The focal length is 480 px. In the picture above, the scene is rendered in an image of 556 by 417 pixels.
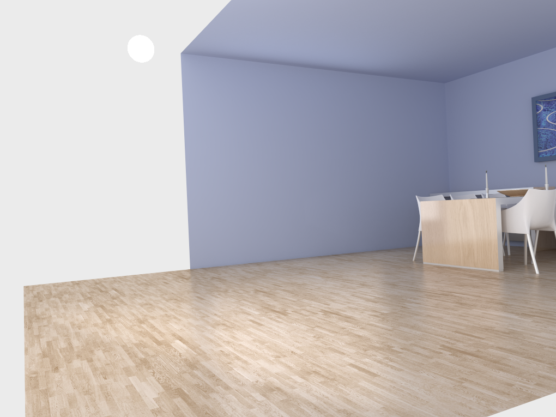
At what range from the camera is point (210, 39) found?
5593mm

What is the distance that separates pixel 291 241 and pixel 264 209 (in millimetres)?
607

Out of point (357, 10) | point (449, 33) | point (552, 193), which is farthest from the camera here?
point (449, 33)

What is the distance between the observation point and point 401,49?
6255mm

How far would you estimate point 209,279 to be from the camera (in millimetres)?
5056

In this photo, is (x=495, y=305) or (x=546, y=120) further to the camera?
(x=546, y=120)

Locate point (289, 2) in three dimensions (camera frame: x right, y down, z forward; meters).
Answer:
(0.11, -1.99, 4.68)

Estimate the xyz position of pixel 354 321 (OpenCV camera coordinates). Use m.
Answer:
(0.46, 0.69, 2.95)

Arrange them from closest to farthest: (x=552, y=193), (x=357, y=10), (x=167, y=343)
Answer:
(x=167, y=343) → (x=552, y=193) → (x=357, y=10)

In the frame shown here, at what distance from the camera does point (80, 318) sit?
340cm

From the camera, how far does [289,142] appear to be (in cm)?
674

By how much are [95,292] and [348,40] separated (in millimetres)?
4017

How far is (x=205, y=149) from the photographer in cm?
616

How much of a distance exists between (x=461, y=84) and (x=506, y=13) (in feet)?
8.92

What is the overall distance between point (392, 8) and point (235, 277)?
3215 millimetres

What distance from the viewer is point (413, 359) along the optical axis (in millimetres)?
2185

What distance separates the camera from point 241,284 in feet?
15.2

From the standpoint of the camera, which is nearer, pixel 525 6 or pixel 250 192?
pixel 525 6

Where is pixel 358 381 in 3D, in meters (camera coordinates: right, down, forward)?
(0.32, 0.70, 1.95)

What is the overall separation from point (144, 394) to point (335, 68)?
235 inches

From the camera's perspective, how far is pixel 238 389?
6.28 feet

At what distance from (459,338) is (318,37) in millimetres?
4191

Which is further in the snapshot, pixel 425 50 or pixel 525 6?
pixel 425 50
